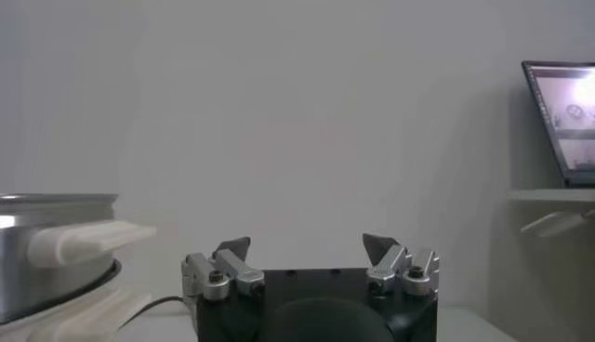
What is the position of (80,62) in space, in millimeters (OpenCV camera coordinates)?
(-407, -211, 562)

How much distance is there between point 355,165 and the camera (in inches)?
23.88

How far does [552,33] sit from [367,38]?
0.421 meters

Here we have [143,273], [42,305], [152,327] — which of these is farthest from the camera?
[143,273]

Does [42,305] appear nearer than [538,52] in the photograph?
Yes

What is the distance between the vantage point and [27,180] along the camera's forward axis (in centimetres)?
54.9

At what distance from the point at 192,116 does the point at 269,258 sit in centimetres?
30.6

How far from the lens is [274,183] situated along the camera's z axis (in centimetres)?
58.9

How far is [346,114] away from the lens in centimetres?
61.0

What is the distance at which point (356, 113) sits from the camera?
61.2cm

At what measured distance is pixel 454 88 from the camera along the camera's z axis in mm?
637

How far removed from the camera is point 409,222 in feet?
2.008

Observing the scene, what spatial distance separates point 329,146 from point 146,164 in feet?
1.141

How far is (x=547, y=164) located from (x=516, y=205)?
0.116 metres

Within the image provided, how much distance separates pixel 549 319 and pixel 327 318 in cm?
76.3

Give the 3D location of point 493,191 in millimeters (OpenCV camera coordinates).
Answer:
(403, 32, 633)

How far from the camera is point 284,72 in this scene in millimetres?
601

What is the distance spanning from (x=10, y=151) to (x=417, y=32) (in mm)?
815

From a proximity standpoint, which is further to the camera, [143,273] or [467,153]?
[467,153]

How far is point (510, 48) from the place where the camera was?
655mm

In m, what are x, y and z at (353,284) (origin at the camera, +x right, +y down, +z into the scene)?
(0.027, 0.054, 0.151)

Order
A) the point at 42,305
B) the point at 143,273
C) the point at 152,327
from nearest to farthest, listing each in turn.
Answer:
the point at 42,305, the point at 152,327, the point at 143,273

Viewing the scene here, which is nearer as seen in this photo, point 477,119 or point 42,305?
point 42,305
